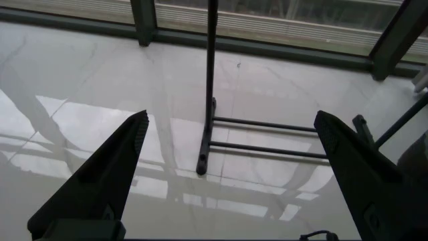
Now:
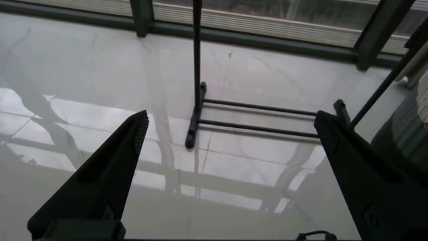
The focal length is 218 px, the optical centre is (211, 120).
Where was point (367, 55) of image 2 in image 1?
[386, 64]
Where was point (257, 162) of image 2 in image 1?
[275, 189]
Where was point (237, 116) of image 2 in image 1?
[250, 136]
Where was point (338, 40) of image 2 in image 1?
[352, 48]
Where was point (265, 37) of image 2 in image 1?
[275, 45]
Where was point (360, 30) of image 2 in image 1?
[377, 38]
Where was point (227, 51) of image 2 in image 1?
[234, 60]
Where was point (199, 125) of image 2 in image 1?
[210, 147]
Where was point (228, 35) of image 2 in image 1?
[236, 43]
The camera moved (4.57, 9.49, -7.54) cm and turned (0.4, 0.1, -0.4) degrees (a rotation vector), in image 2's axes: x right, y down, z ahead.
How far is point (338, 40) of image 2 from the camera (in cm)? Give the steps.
Same point in image 1: (352, 48)
Lens distortion: small
Corrected for the turn = (352, 48) rotated by (-0.4, -0.1, 0.4) degrees = (352, 51)
Disparity in x = 352 - 338 = 14 px
Pixels from centre = 352 - 211 = 141 px
Depth = (focal length × move right - pixels from centre × move ahead) / disparity = (218 × 4.57 - 141 × (-7.54)) / 14 = (996.26 - (-1063.14)) / 14 = 2059.4 / 14 = 147.1 cm
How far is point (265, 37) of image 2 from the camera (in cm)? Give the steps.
Same point in image 1: (275, 45)
Lens distortion: small
Corrected for the turn = (275, 45) rotated by (-0.4, -0.1, 0.4) degrees = (275, 47)
Disparity in x = 275 - 265 = 10 px
Pixels from centre = 275 - 211 = 64 px
Depth = (focal length × move right - pixels from centre × move ahead) / disparity = (218 × 4.57 - 64 × (-7.54)) / 10 = (996.26 - (-482.56)) / 10 = 1478.82 / 10 = 147.9 cm
